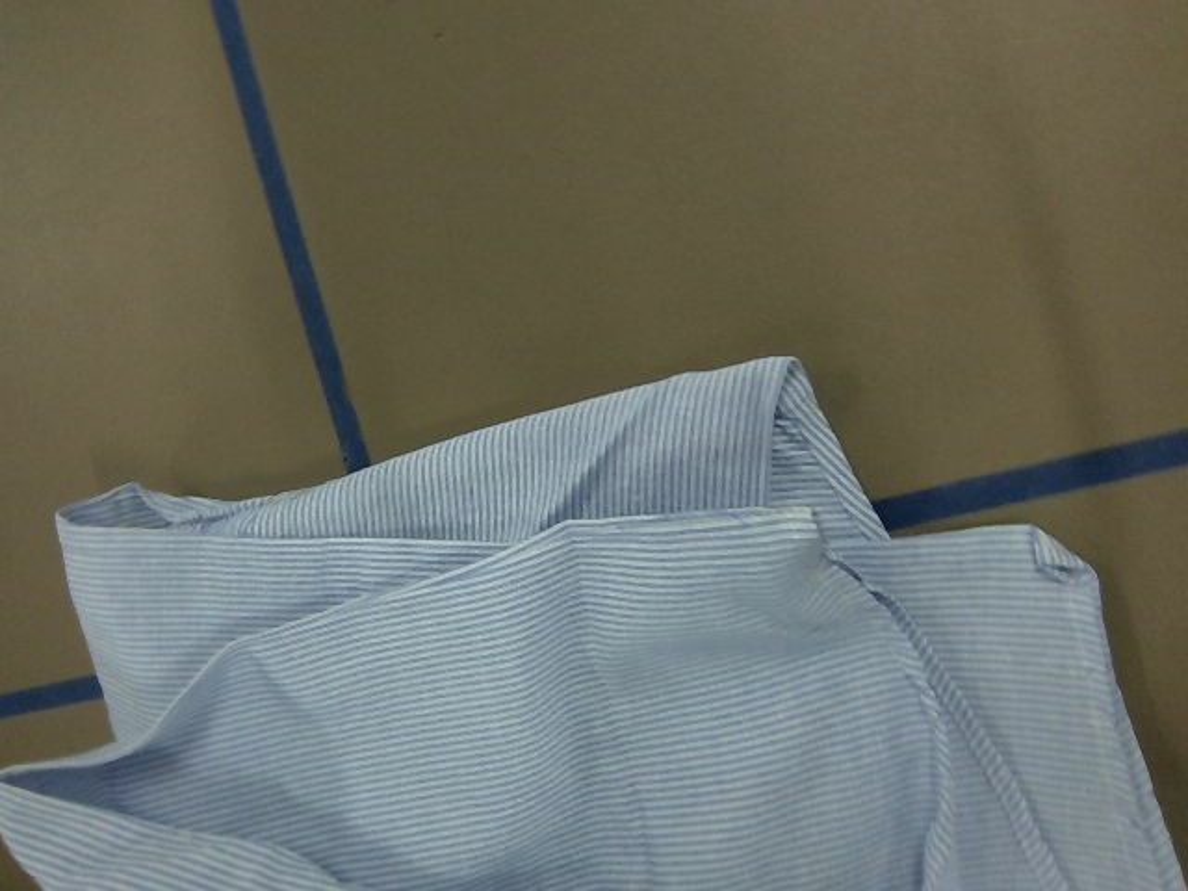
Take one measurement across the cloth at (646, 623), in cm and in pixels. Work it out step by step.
Physical size ≈ 32.3 cm
Opposite edges: (84, 623), (1099, 623)
Apparent size = 1099 − 84 = 1015 px
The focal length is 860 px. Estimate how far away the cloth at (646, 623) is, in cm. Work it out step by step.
Depth = focal length × physical size / apparent size = 860 × 32.3 / 1015 = 27.4 cm
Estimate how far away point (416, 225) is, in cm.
28.3
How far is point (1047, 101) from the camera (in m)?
0.232
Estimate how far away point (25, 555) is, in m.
0.339
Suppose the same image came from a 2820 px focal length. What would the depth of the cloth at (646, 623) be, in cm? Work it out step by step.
Depth = focal length × physical size / apparent size = 2820 × 32.3 / 1015 = 89.7 cm
